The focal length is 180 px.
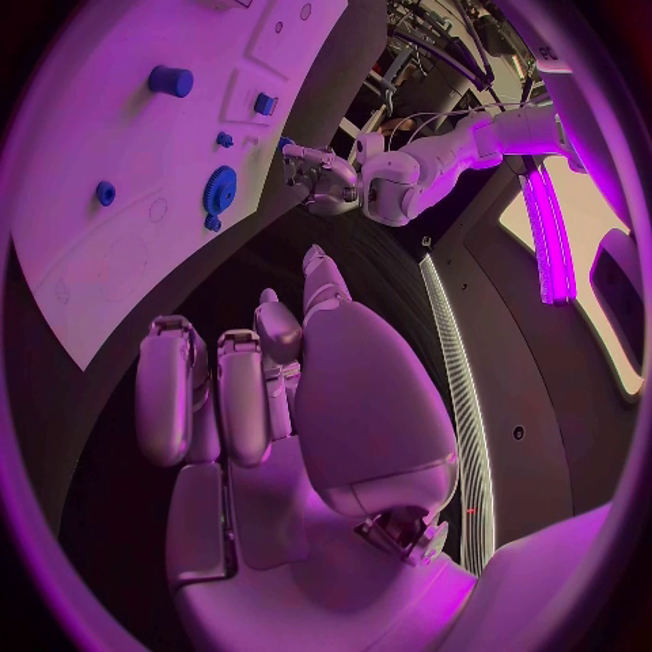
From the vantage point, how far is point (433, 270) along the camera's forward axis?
240.3cm

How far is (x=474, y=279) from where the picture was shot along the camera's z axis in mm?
1710

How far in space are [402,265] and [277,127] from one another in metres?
2.313

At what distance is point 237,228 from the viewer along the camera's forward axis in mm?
361

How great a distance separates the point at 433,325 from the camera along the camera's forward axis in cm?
201.1

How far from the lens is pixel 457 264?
6.745 feet

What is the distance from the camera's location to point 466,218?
2.156m

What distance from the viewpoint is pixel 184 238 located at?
202mm

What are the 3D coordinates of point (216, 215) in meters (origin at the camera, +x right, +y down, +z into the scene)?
(-0.157, -0.135, 0.232)

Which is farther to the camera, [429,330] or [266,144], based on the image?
[429,330]

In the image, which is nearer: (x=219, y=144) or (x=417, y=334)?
(x=219, y=144)

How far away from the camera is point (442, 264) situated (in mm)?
2322

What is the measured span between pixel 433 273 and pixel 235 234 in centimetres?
279.4

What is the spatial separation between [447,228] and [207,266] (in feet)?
11.131

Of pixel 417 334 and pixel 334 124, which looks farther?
pixel 417 334

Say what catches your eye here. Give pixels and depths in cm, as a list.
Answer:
- gear (218, 188): 19.8 cm

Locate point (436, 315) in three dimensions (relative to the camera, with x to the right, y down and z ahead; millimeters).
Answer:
(1472, -108, 2051)

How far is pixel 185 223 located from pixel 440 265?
9.791ft
